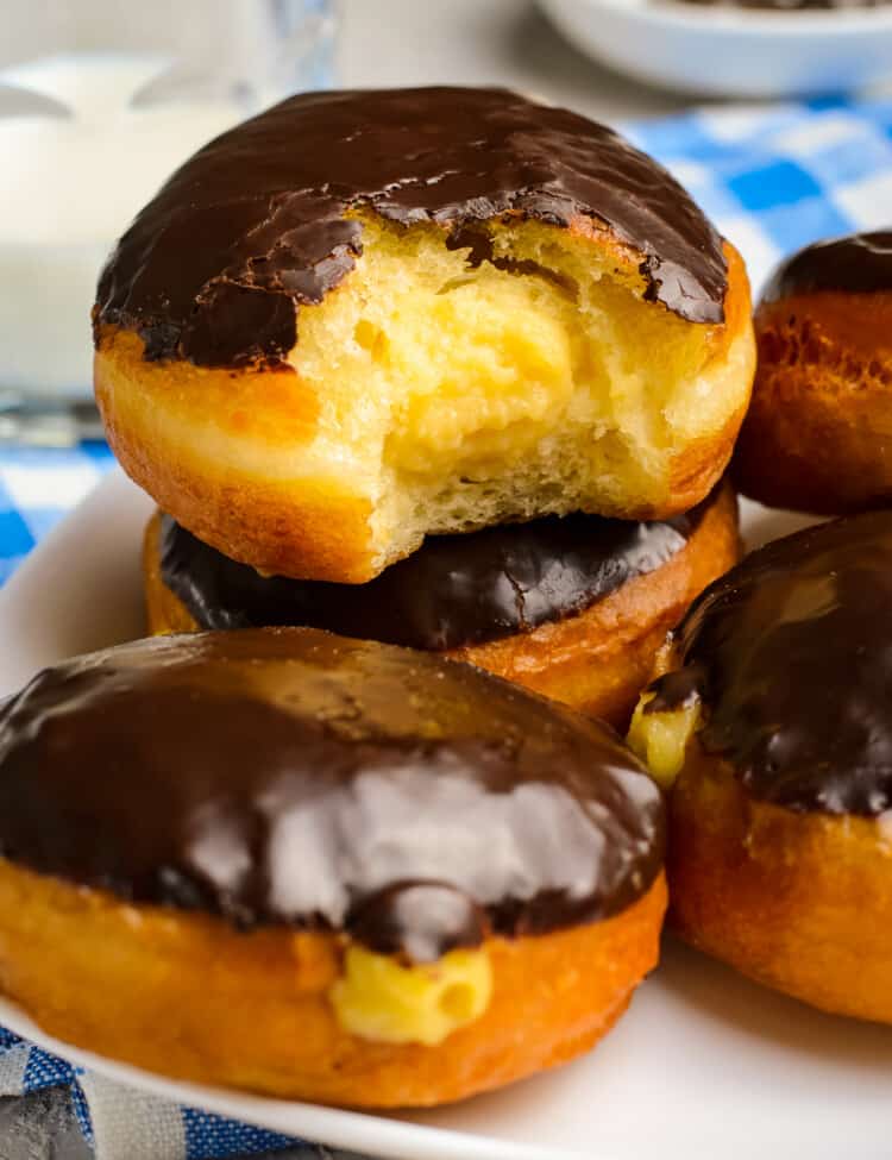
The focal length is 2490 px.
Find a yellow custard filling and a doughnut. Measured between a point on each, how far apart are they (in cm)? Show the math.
Yellow custard filling: at (410, 996), depth ≈ 26.9 cm
Doughnut: at (416, 331), depth ≈ 32.7 cm
Difference across the image ≈ 7.8 cm
Depth difference = 32.7 - 26.9 = 5.8 cm
Distance = sqrt(difference across the image^2 + depth difference^2) = sqrt(7.8^2 + 5.8^2) = 9.7 cm
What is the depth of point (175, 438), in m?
0.324
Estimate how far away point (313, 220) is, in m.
0.322
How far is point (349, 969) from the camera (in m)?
0.269
